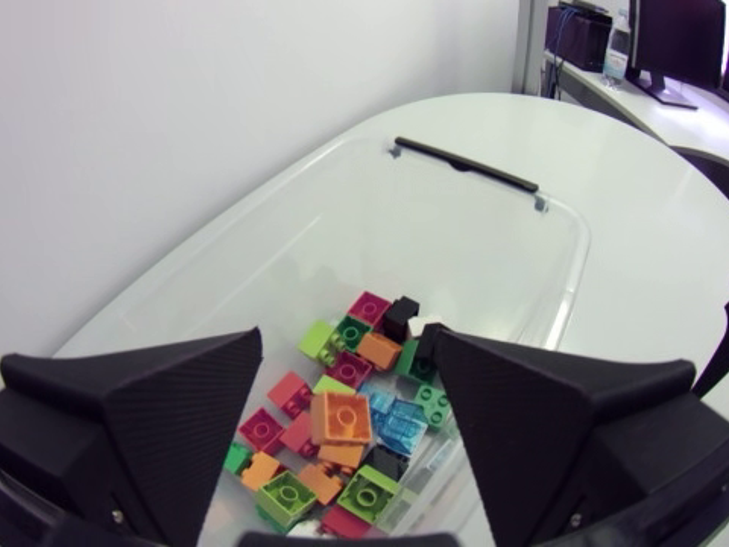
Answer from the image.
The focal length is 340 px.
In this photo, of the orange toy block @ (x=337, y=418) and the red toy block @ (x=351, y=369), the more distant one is the red toy block.
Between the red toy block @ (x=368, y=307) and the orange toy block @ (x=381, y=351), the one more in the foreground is the orange toy block.
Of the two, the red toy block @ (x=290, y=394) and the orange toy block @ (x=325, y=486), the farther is the red toy block.
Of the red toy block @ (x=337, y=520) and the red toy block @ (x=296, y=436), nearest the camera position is the red toy block @ (x=337, y=520).
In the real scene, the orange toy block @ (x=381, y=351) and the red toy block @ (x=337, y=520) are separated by 0.145m, point to point.
